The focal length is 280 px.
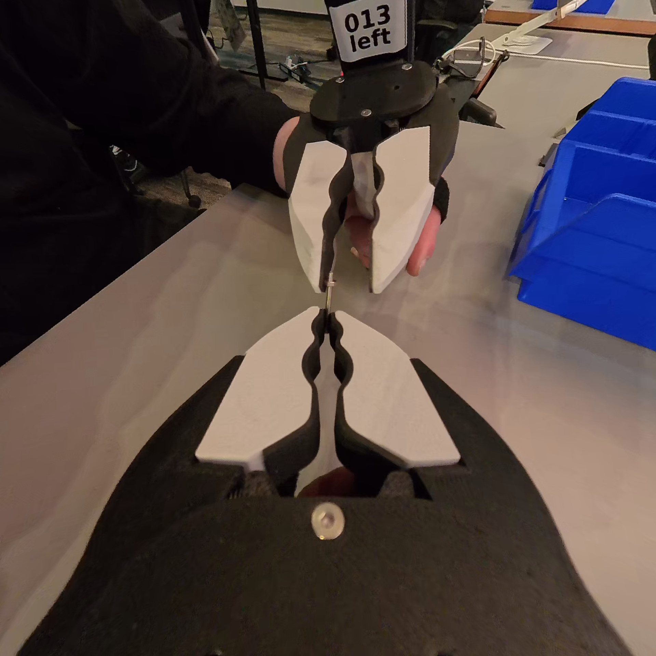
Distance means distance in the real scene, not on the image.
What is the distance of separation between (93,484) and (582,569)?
27.3cm

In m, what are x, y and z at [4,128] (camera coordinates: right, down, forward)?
(-0.232, -0.143, 0.198)

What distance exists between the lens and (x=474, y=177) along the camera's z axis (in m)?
0.347

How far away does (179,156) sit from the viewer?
0.340 m

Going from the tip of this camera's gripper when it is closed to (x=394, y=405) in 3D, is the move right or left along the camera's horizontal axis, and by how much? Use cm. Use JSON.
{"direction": "right", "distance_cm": 1.8}

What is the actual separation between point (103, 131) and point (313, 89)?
3114mm

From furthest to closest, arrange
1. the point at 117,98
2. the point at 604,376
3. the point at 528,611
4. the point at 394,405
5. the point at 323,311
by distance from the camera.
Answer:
the point at 117,98 → the point at 604,376 → the point at 323,311 → the point at 394,405 → the point at 528,611

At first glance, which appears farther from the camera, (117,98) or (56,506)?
(117,98)

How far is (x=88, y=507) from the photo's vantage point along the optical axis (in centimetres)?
15.8

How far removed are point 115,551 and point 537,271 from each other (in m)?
0.263

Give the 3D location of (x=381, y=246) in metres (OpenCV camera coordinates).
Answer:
(0.023, -0.036, 0.120)

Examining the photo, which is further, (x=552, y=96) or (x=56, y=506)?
(x=552, y=96)

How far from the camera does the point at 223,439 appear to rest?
0.068m

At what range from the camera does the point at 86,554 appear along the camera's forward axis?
49mm

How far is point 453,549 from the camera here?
4.7 centimetres

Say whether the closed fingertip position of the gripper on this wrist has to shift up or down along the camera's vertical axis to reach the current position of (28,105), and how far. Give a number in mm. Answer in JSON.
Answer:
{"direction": "up", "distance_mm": 165}

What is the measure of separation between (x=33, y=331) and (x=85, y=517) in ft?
0.531

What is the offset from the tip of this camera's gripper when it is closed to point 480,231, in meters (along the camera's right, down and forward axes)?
(0.160, -0.094, 0.145)

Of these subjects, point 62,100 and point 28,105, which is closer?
point 28,105

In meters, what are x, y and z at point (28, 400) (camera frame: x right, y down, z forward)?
(-0.208, 0.051, 0.192)

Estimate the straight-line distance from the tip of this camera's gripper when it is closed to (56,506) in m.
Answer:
0.192

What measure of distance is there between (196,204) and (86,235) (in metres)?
1.523

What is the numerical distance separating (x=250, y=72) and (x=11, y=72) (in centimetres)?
359.8

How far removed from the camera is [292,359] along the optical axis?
9.4 centimetres

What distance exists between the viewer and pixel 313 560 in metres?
0.045

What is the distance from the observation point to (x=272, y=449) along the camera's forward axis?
6.6 centimetres

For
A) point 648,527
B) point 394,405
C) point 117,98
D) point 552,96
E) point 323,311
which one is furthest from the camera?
point 552,96
